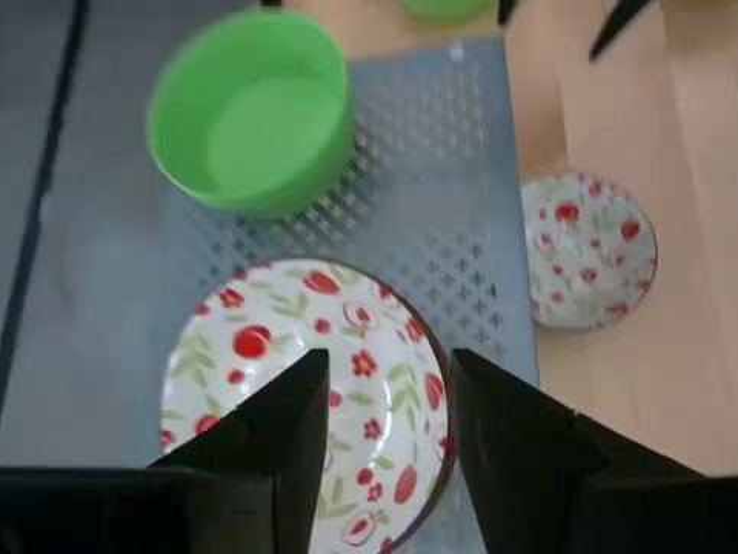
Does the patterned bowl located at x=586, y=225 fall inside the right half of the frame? yes
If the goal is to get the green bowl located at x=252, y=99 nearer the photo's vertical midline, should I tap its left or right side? left
